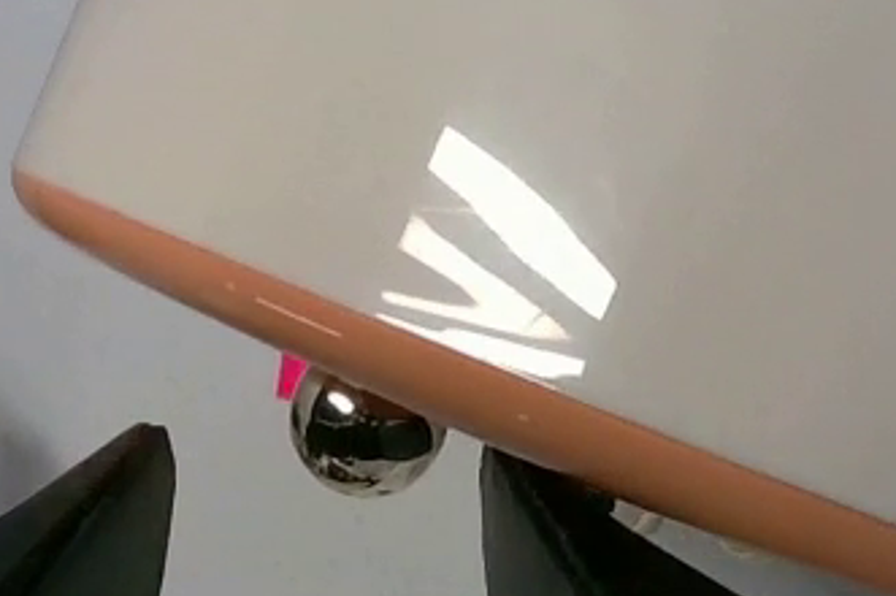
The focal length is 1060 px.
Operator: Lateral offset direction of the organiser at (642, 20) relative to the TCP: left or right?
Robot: right
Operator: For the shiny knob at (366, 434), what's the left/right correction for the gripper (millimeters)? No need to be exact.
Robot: right 6
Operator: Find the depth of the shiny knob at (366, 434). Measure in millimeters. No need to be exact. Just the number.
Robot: 149
